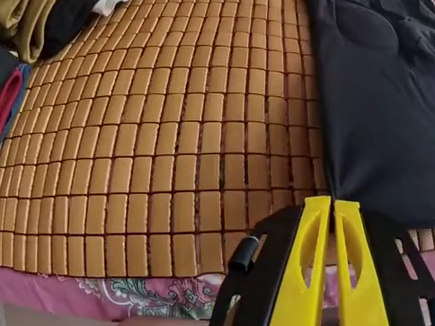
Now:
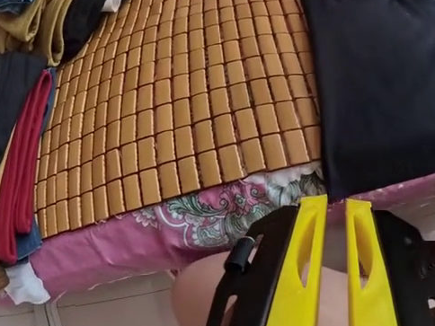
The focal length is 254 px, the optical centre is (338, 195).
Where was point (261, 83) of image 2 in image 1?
[237, 161]
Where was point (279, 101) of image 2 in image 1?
[254, 189]
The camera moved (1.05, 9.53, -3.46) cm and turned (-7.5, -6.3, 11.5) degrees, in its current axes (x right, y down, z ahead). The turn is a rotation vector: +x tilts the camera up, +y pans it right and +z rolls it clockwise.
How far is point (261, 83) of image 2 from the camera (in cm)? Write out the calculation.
Same point in image 1: (237, 161)
Lens distortion: too large to triangulate
Depth ~ 31.4 cm
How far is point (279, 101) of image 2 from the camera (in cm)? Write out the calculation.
Same point in image 1: (254, 189)
Lens distortion: too large to triangulate
Depth ~ 31.4 cm
